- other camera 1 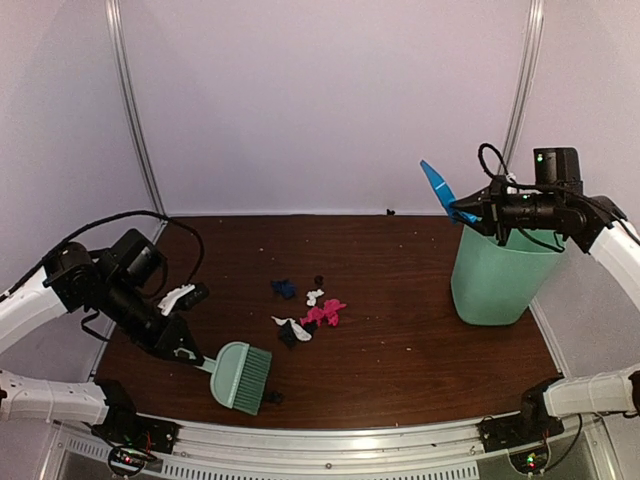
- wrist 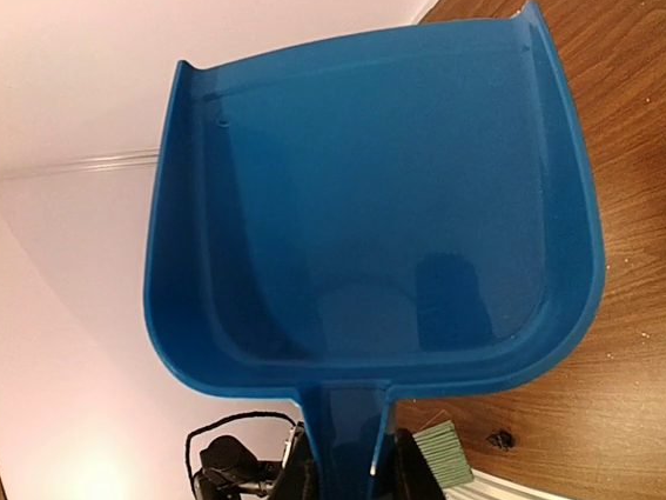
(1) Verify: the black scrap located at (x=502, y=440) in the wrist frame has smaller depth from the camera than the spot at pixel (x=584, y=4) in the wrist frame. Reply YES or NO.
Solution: NO
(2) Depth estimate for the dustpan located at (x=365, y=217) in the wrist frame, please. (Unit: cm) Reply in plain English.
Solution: Relative to the camera, the dustpan located at (x=365, y=217) in the wrist frame sits at a depth of 11.1 cm.
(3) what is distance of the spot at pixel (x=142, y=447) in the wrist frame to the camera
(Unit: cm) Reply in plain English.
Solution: The scene depth at the spot at pixel (x=142, y=447) in the wrist frame is 75.5 cm.
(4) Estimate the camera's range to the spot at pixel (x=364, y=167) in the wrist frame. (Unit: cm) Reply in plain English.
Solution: The range from the camera to the spot at pixel (x=364, y=167) in the wrist frame is 11.3 cm.
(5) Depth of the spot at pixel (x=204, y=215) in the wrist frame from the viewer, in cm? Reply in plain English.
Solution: The estimated depth of the spot at pixel (x=204, y=215) in the wrist frame from the camera is 12.3 cm.
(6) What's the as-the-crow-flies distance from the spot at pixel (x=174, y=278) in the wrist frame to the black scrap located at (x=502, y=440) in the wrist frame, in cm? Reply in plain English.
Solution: Between the spot at pixel (x=174, y=278) in the wrist frame and the black scrap located at (x=502, y=440) in the wrist frame, the distance is 52.2 cm.
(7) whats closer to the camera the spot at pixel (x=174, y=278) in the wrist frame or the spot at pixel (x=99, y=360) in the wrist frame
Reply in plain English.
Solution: Of the spot at pixel (x=174, y=278) in the wrist frame and the spot at pixel (x=99, y=360) in the wrist frame, the shallower in depth is the spot at pixel (x=174, y=278) in the wrist frame.
